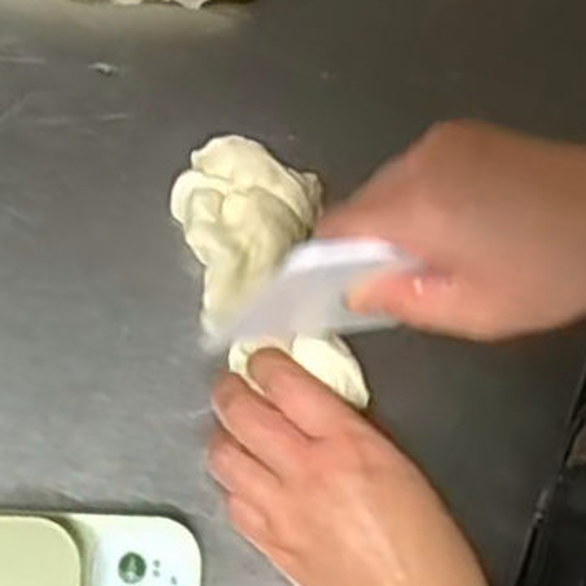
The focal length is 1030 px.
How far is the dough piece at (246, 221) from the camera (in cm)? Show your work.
Edge pixels: (322, 190), (200, 316)
Actual size ≈ 8.8 cm
Size in the image = √((322 − 200)² + (316 − 190)²) = 175 px
Distance from the camera = focal length × actual size ÷ size in the image = 1030 × 8.8 ÷ 175 = 51.8 cm
